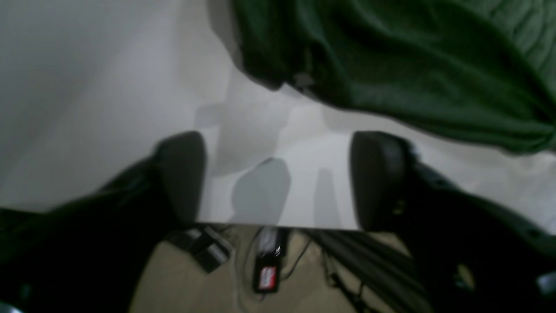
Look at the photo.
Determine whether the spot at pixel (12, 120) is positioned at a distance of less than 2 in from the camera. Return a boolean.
false
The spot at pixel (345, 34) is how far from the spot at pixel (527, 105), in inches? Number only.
8.9
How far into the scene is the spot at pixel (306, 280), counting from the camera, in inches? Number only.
38.7
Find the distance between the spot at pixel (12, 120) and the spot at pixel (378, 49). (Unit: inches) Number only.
8.7
